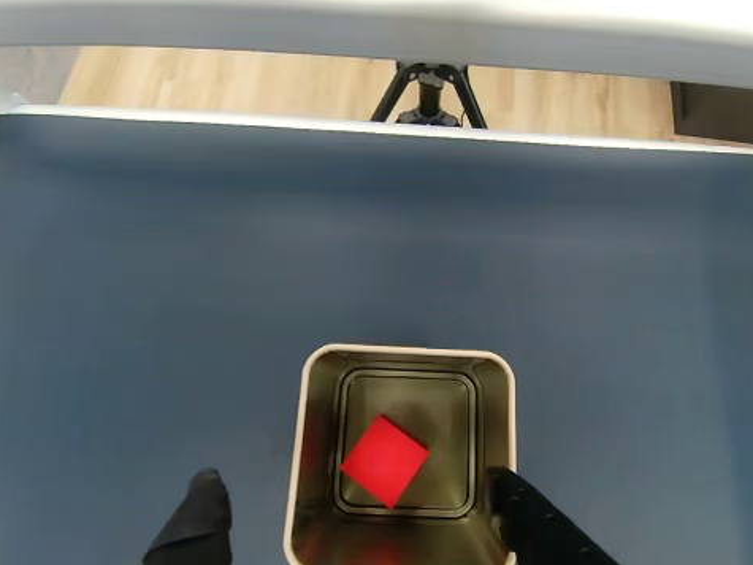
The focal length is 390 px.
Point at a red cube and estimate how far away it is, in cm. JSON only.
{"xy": [386, 459], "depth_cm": 18.3}
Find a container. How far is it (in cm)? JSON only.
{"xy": [449, 399], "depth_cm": 21.4}
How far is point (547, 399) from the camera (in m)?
0.234
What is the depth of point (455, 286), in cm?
23.7
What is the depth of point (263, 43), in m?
0.150
